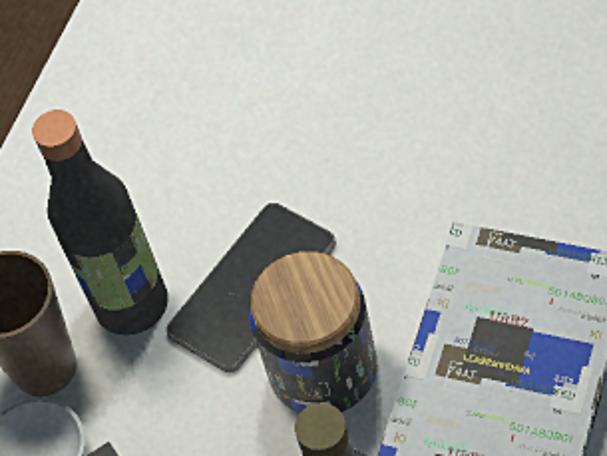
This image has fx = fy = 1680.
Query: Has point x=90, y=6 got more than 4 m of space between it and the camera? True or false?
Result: false
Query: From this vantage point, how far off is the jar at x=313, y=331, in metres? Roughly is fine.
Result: 1.2
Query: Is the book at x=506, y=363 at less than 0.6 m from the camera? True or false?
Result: false
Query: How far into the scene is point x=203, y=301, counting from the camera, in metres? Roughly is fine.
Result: 1.3
